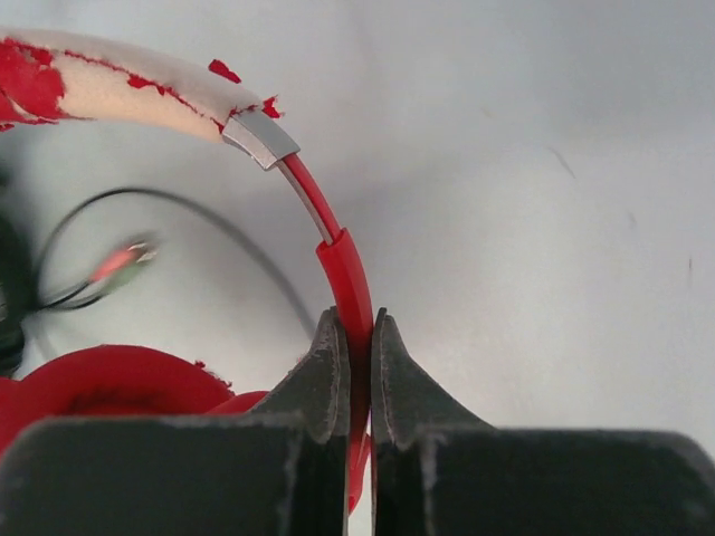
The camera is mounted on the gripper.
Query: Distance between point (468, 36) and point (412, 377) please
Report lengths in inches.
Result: Roughly 7.1in.
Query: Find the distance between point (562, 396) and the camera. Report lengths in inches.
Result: It's roughly 9.3in from the lens.
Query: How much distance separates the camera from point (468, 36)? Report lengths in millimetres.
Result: Around 215mm.
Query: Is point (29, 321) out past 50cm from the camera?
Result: No
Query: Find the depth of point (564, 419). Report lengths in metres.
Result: Point (564, 419) sits about 0.237m away.
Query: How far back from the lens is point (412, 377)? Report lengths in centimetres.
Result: Around 9.3cm.
